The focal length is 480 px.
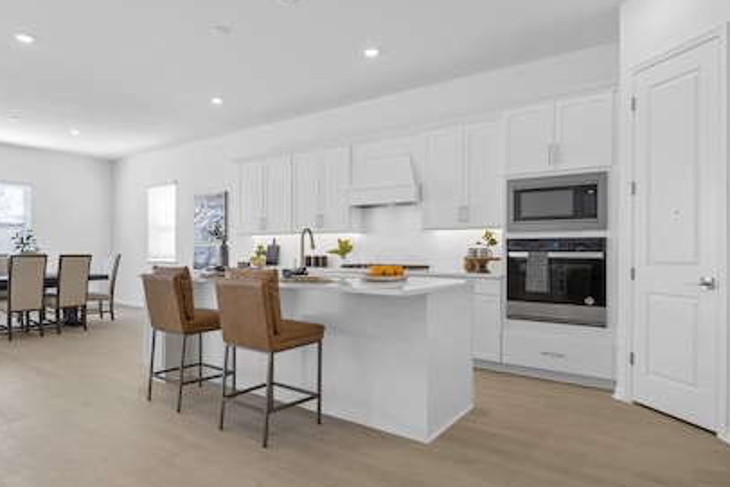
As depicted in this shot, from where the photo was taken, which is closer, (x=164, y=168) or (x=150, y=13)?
(x=150, y=13)

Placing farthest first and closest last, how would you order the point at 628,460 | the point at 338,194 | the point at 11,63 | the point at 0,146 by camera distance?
the point at 0,146 > the point at 338,194 > the point at 11,63 > the point at 628,460

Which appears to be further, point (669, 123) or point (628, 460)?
point (669, 123)

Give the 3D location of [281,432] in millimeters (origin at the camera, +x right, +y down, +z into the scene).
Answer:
(-513, 1117, 2778)

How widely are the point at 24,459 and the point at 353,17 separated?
12.0ft

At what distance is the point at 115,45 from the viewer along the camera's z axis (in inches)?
151

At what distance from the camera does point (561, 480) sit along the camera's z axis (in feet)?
8.04

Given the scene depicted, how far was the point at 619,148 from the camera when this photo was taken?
402cm

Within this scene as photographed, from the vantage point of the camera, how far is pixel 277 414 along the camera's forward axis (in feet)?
10.0

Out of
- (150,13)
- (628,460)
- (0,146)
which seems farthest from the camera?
(0,146)

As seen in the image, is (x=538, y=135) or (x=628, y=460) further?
(x=538, y=135)

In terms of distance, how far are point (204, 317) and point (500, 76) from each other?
383 centimetres

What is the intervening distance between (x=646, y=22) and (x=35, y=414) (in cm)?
493

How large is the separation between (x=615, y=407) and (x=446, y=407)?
4.52 ft

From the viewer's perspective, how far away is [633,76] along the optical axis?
151 inches

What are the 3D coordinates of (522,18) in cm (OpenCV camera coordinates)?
(117, -175, 401)

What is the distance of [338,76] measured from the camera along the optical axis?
16.5 ft

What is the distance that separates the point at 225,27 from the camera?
3732 mm

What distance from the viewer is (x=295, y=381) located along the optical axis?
3231 mm

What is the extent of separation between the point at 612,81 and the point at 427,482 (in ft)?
11.3

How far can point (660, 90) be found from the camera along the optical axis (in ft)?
11.9

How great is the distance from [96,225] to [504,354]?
7682mm

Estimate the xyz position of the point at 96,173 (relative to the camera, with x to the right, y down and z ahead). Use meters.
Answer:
(-5.25, -1.38, 8.52)
